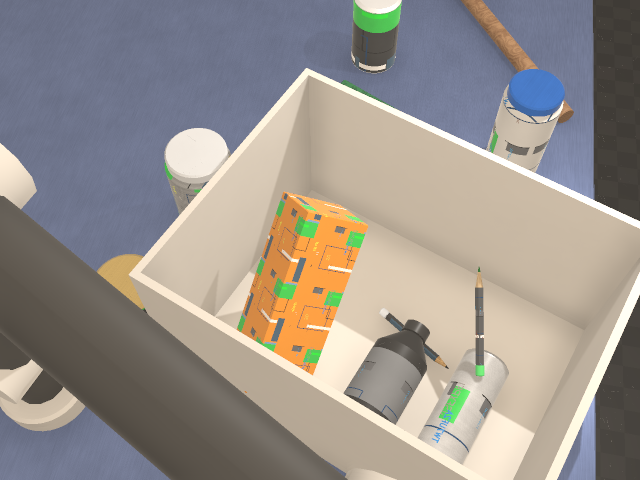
camera range to the pencil at pixel (479, 325):
769 millimeters
the surface at (77, 317) depth (from camera):
374 millimeters
dist the surface at (157, 121) to the bottle at pixel (391, 372):
511 millimeters
